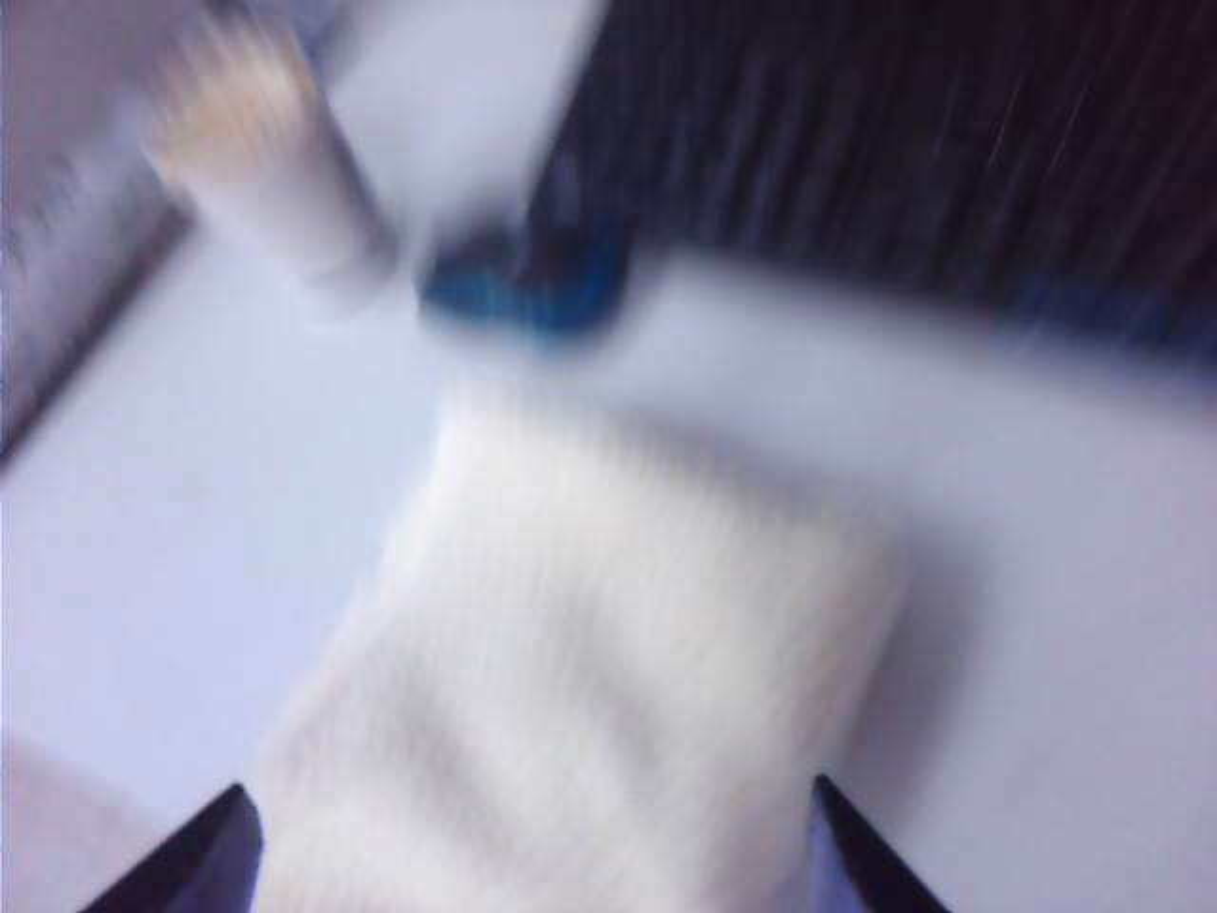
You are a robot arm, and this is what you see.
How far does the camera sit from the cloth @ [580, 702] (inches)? 9.4 in
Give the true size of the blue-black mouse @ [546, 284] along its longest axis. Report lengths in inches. 3.4 in
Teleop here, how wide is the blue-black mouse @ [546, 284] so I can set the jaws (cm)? 4.1 cm
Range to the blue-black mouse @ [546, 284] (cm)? 33.3 cm
